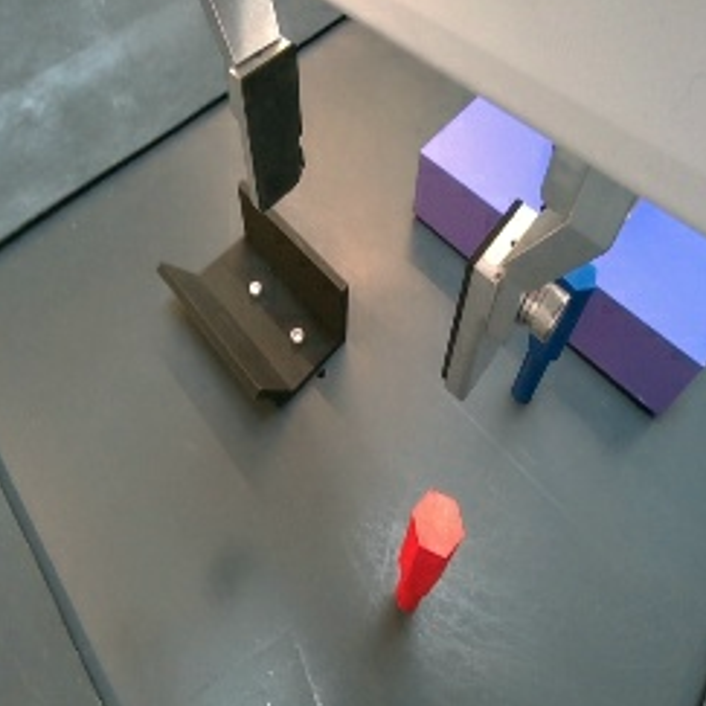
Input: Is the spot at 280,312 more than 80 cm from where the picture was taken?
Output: no
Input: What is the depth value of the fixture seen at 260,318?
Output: 35.9 cm
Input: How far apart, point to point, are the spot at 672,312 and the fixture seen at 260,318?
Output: 29.3 cm
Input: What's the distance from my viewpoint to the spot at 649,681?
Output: 26.3 cm
